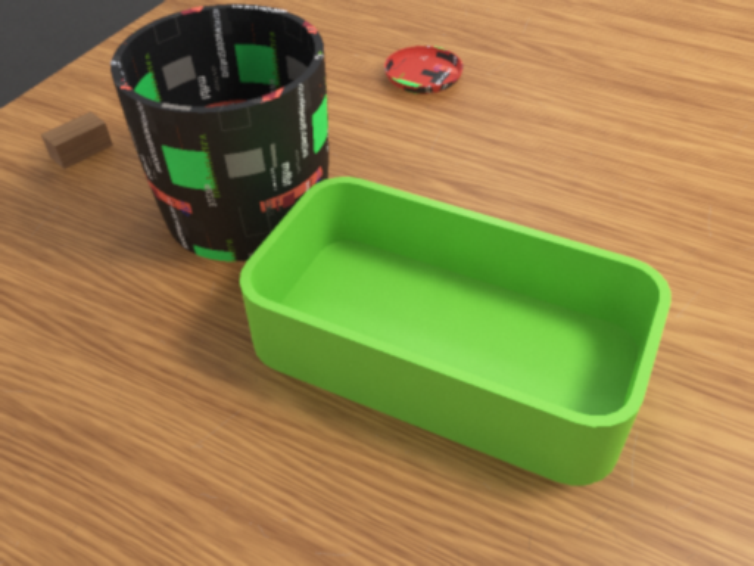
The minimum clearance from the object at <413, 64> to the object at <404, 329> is 15.6 centimeters.
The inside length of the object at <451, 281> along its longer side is 17.7 centimeters.
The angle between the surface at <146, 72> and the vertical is 1 degree.
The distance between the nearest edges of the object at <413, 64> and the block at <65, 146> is 19.8 centimeters.
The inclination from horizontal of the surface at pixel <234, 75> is 88 degrees.
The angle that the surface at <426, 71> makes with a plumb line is 90 degrees.
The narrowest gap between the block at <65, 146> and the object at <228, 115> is 6.6 centimeters.
